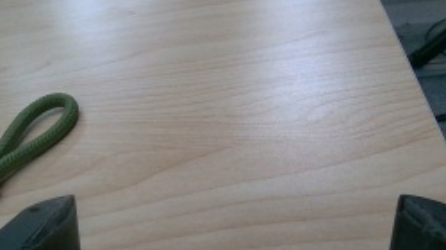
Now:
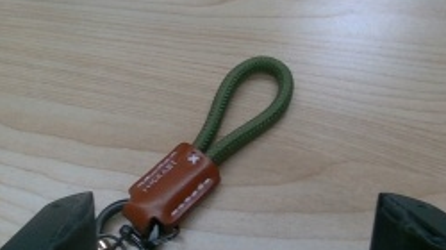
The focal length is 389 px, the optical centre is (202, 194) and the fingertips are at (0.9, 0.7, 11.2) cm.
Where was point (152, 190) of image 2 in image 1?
out of view
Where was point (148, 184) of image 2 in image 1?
out of view
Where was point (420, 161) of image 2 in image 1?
[178, 140]
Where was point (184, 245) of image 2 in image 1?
out of view
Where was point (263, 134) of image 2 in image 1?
[48, 151]
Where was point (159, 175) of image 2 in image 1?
out of view
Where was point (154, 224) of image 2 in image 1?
out of view
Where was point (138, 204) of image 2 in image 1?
out of view
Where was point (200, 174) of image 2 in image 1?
out of view
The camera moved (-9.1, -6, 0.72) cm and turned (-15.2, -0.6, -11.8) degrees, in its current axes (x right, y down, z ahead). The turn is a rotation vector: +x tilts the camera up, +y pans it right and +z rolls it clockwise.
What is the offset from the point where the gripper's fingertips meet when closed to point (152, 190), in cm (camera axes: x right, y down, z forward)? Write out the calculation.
Same point in image 1: out of view, so can't triangulate
Estimated depth ~ 15.1 cm
Right of the camera = (x - centre x) * depth / focal length = (152 - 202) * 15.1 / 389 = -1.9 cm
Down from the camera = (y - centre y) * depth / focal length = (190 - 194) * 15.1 / 389 = -0.2 cm
Offset = (right, down, depth) - fingertips = (-1.9, -0.2, 15.1) - (0.9, 0.7, 11.2) = (-2.8, -0.9, 3.9) cm
Between the fingers? no
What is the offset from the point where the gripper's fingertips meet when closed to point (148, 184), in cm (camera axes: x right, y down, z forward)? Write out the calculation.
Same point in image 1: out of view, so can't triangulate
Estimated depth ~ 15.3 cm
Right of the camera = (x - centre x) * depth / focal length = (148 - 202) * 15.3 / 389 = -2.1 cm
Down from the camera = (y - centre y) * depth / focal length = (184 - 194) * 15.3 / 389 = -0.4 cm
Offset = (right, down, depth) - fingertips = (-2.1, -0.4, 15.3) - (0.9, 0.7, 11.2) = (-3.0, -1.1, 4.1) cm
Between the fingers? no
